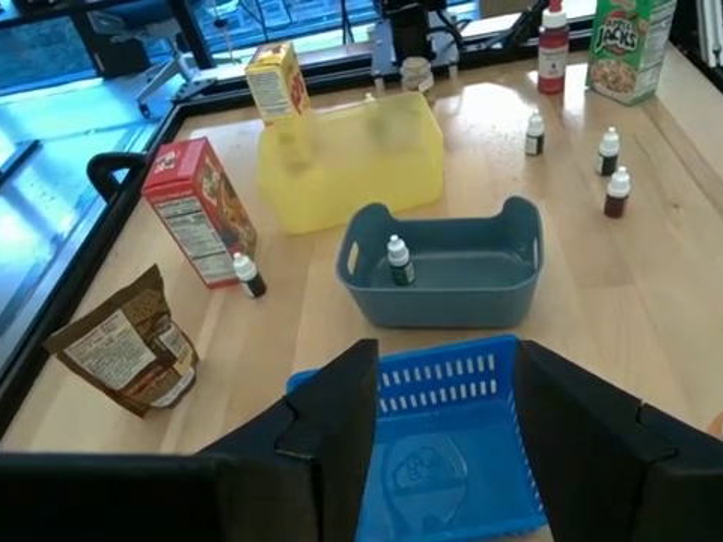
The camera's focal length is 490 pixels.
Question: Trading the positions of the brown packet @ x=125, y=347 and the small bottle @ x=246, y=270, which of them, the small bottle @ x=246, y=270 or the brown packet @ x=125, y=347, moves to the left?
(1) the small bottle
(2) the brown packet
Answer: (1) the small bottle

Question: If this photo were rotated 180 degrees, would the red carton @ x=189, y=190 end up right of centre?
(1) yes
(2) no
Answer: (1) yes

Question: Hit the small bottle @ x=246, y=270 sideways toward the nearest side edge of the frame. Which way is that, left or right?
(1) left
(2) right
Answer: (1) left

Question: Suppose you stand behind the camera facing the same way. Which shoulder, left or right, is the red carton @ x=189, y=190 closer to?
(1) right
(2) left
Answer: (2) left

